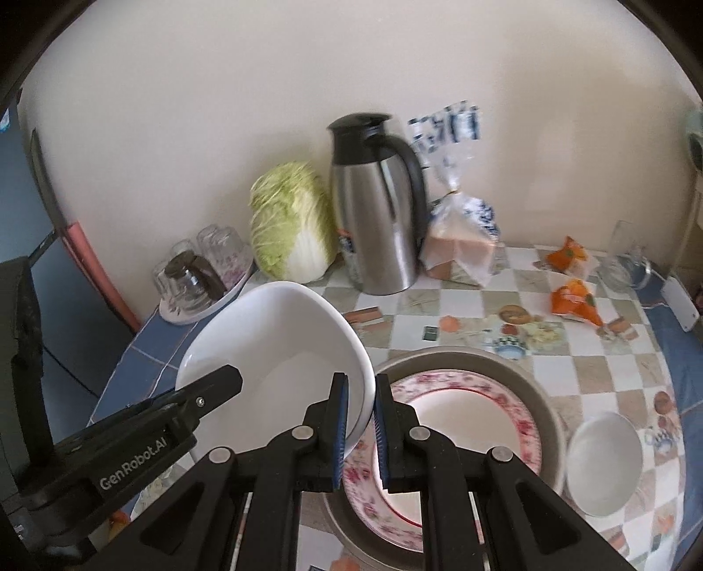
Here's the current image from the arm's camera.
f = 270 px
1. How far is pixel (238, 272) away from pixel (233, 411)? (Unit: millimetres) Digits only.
468
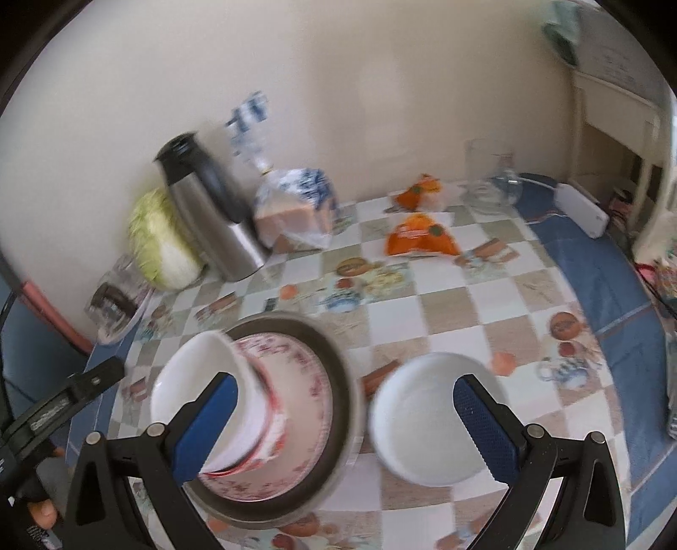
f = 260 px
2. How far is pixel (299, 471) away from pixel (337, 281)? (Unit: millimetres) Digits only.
261
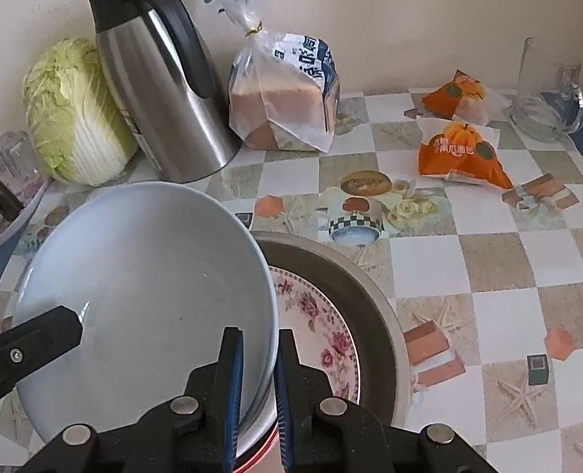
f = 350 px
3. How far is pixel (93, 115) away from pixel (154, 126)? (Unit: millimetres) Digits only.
93
